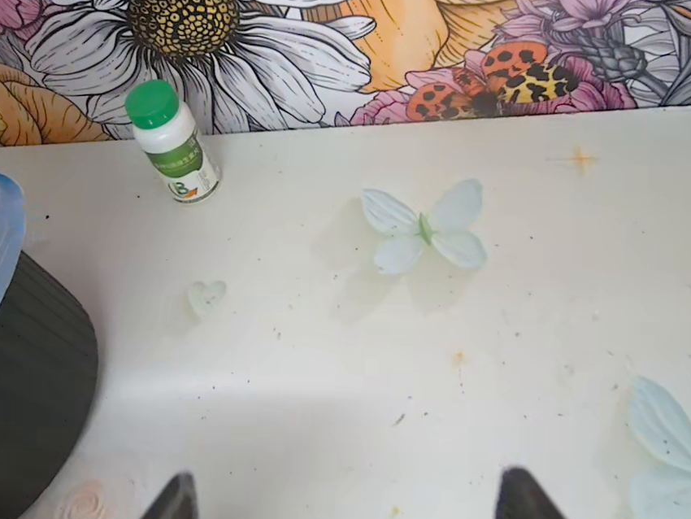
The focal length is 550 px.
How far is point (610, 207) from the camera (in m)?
0.439
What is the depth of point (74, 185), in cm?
54.4
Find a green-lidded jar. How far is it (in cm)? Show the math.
Position in the image: (158, 113)
Opposite edges: (136, 87), (209, 194)
Size in the image = sqrt((209 - 136)^2 + (194 - 87)^2) = 130 px
Actual size: about 10.9 cm
Distance = focal length * actual size / size in the image = 550 * 10.9 / 130 = 46.1 cm
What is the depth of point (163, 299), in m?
0.453
